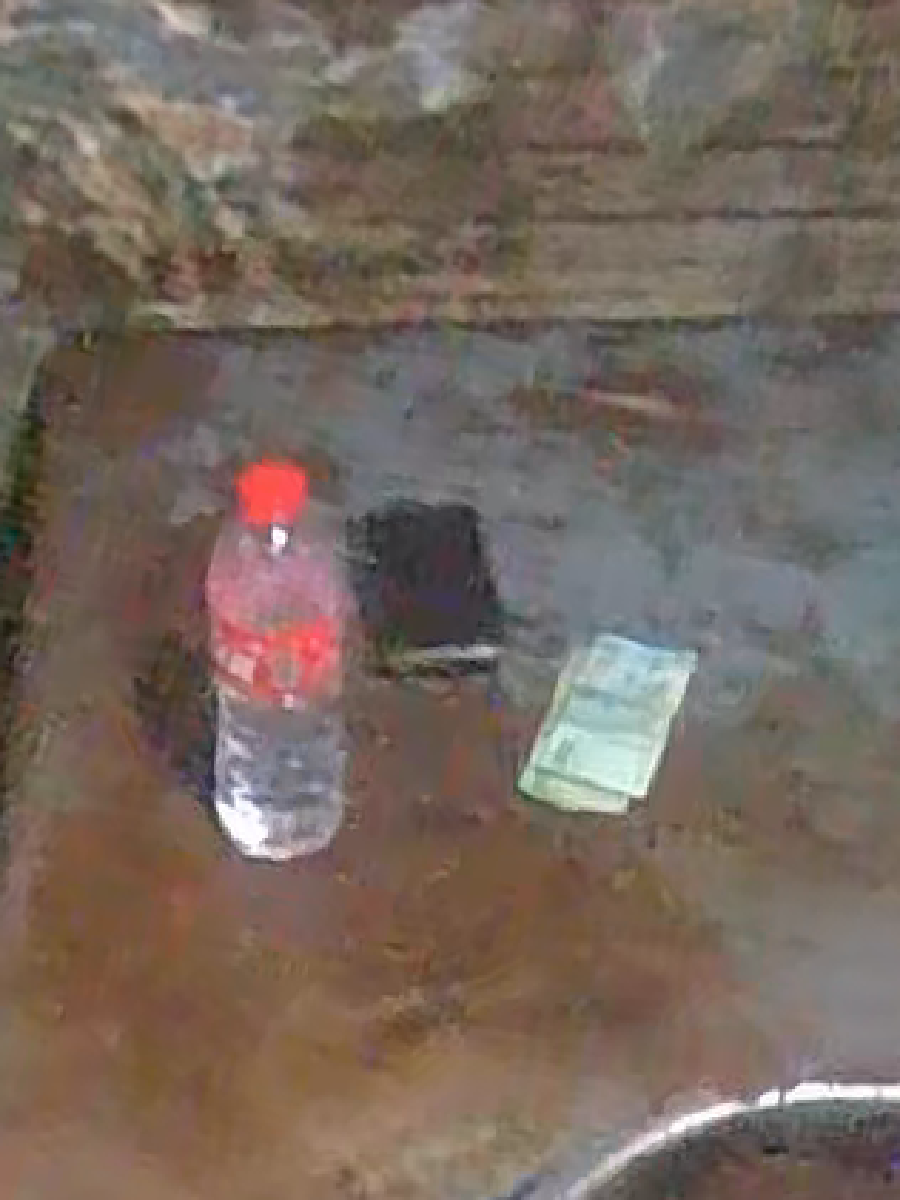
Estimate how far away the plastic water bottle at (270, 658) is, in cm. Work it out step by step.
Opposite edges: (270, 457), (285, 862)
Real span ≈ 21.5 cm
Span in the image = √((285 − 270)² + (862 − 457)²) = 405 px
Focal length ≈ 1890 px
Depth = focal length × real span ÷ span in the image = 1890 × 21.5 ÷ 405 = 100.3 cm
